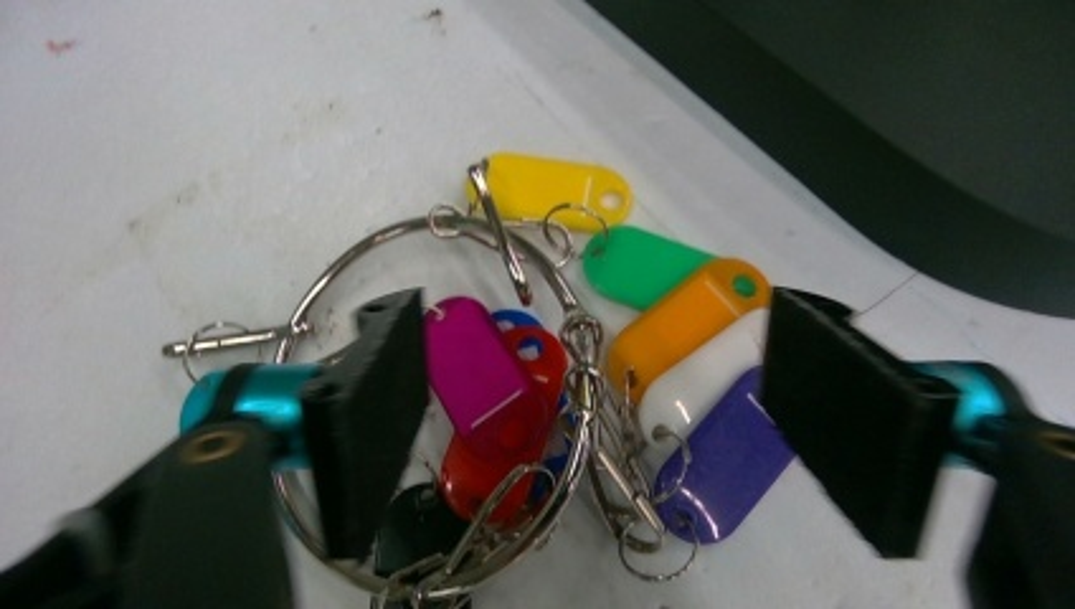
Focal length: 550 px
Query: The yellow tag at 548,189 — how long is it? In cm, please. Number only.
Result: 4.2
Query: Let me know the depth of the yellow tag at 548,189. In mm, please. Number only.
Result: 159
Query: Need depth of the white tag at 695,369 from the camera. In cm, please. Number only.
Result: 13.1
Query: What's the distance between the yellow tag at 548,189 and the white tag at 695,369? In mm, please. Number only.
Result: 66
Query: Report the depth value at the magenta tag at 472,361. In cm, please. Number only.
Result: 13.4
